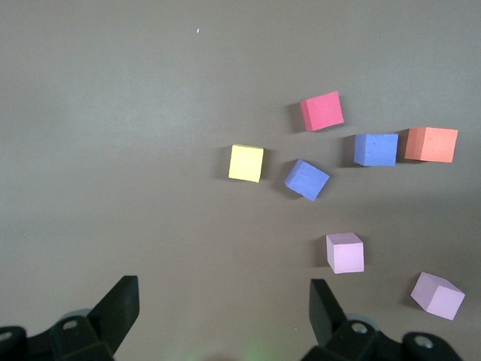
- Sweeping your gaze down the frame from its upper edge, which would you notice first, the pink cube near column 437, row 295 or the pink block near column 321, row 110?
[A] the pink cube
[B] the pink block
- [B] the pink block
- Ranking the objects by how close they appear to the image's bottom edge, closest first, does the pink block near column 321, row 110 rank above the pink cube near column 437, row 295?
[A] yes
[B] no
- [B] no
